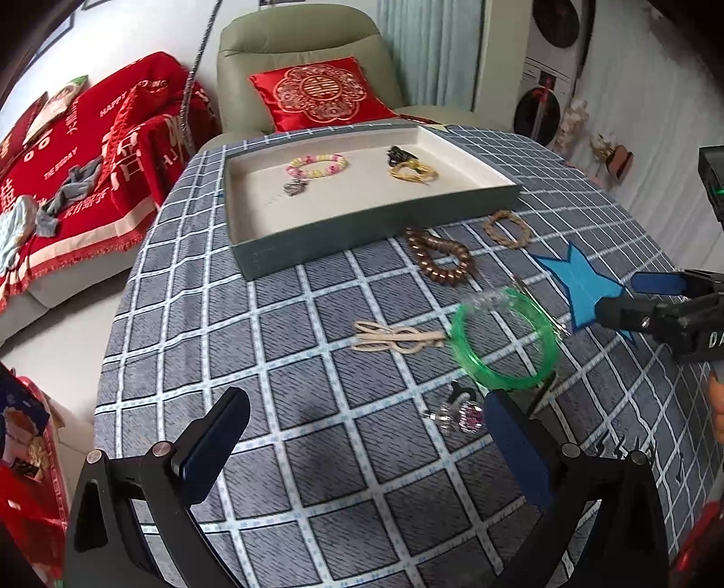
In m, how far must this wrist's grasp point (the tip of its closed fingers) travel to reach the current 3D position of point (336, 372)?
0.03

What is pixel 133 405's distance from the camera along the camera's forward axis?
0.434 ft

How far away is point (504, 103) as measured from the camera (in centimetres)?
90.3

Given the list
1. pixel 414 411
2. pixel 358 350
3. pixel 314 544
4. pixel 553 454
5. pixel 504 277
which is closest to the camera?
pixel 553 454

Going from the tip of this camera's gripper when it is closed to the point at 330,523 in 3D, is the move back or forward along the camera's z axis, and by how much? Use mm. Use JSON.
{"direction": "back", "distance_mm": 26}

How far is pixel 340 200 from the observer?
10.17 inches

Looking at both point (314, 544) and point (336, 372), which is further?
point (336, 372)

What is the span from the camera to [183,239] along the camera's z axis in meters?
0.23

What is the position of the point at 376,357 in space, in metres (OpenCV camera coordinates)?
(0.007, 0.028, 0.162)

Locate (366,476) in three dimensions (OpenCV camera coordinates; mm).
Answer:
(1, 82, 120)

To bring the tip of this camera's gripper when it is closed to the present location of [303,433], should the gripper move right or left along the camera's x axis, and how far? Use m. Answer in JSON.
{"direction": "left", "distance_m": 0.032}

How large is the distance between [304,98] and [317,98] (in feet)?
0.14

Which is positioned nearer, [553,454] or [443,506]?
[553,454]

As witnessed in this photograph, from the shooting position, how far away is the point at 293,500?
11.1cm

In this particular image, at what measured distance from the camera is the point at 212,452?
73mm

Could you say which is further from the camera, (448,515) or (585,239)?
(585,239)

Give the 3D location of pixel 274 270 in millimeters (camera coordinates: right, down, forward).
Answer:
(-68, -29, 201)

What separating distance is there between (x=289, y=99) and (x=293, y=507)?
99.1 centimetres

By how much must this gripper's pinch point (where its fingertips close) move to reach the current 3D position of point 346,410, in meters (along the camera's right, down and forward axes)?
(-0.010, 0.019, 0.011)

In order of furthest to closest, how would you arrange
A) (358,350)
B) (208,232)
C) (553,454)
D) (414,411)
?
(208,232), (358,350), (414,411), (553,454)

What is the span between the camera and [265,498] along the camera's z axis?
0.364ft

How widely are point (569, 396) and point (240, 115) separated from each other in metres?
1.19

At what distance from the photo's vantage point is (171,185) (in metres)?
0.64

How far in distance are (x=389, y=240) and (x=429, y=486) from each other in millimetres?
182

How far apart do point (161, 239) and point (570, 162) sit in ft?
8.35

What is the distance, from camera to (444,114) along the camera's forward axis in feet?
2.62
